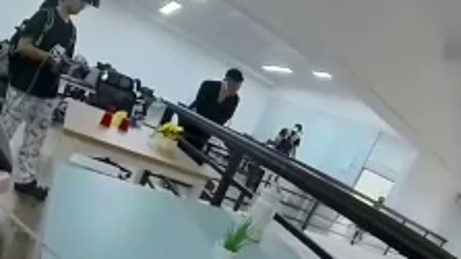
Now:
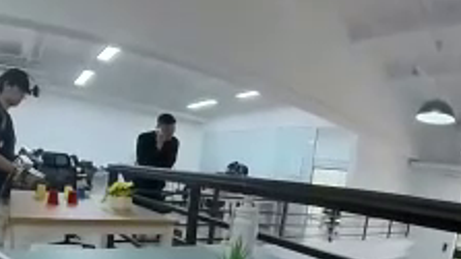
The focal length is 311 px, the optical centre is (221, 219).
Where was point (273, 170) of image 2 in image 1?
[323, 157]
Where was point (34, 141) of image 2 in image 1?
[103, 55]
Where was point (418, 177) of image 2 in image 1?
[460, 215]
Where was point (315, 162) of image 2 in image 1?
[366, 163]
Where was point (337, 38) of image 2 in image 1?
[430, 51]
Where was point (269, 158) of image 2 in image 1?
[324, 144]
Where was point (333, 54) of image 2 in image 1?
[420, 66]
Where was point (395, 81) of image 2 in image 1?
out of view
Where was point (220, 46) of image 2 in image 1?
[310, 21]
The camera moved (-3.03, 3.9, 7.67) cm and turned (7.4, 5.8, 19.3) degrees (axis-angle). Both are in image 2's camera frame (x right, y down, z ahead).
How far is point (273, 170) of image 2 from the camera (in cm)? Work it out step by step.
Same point in image 1: (323, 157)
Lens distortion: small
With the camera's turn undone = (323, 157) rotated by (-7.4, -5.8, -19.3) degrees = (270, 175)
Parallax in y = 175 - 170 = 5 px, too small to triangulate
Estimated depth ≈ 575.9 cm
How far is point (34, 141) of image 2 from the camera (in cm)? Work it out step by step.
Same point in image 1: (103, 55)
Lens distortion: too large to triangulate
Estimated depth ≈ 500.0 cm
